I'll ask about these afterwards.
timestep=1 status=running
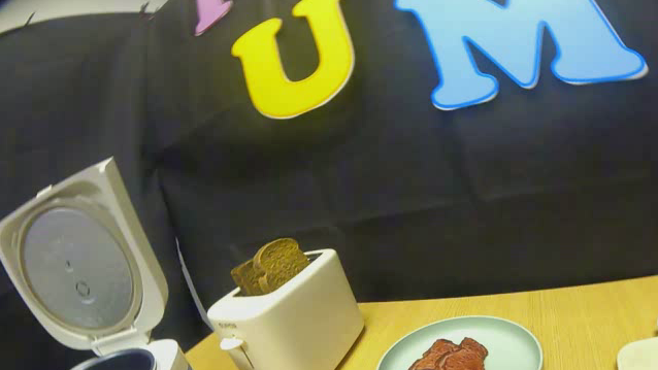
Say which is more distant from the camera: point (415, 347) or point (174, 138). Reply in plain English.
Of point (415, 347) and point (174, 138), the camera is farther from point (174, 138).
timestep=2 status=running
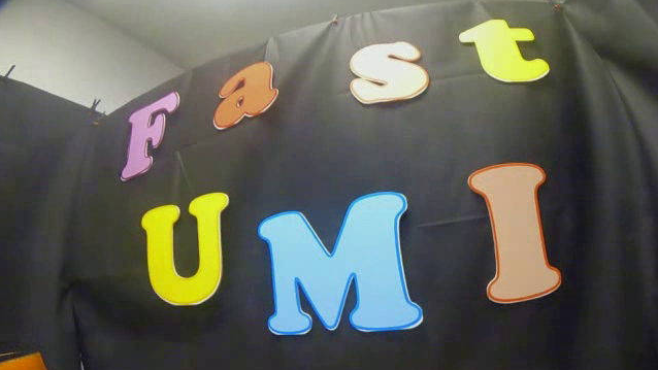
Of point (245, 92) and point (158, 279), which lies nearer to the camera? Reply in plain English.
From the camera's viewpoint, the closer of point (245, 92) and point (158, 279) is point (158, 279).
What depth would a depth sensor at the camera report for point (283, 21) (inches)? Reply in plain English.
By my estimate, point (283, 21) is 83.9 in from the camera.
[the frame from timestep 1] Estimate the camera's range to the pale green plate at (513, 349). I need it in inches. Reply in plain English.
The estimated depth of the pale green plate at (513, 349) from the camera is 12.6 in.
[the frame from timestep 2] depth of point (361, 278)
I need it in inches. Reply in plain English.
Measured from the camera, point (361, 278) is 24.3 in away.
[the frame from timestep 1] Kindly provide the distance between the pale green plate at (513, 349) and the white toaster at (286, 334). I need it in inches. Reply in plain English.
The real-world distance between the pale green plate at (513, 349) and the white toaster at (286, 334) is approximately 11.6 in.
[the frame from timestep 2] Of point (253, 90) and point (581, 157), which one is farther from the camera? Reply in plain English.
Of point (581, 157) and point (253, 90), the more distant from the viewpoint is point (253, 90).
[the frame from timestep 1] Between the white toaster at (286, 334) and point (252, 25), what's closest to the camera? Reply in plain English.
Between the white toaster at (286, 334) and point (252, 25), the one closer to the camera is the white toaster at (286, 334).
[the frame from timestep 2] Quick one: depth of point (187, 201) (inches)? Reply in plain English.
Relative to the camera, point (187, 201) sits at a depth of 33.4 in.
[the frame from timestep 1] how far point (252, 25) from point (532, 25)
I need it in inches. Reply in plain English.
Between point (252, 25) and point (532, 25), the distance is 23.8 in.
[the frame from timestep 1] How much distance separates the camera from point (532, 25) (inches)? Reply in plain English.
The distance from the camera to point (532, 25) is 14.9 in.
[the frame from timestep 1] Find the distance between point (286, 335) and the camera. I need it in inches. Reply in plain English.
The z-distance from the camera to point (286, 335) is 14.2 in.
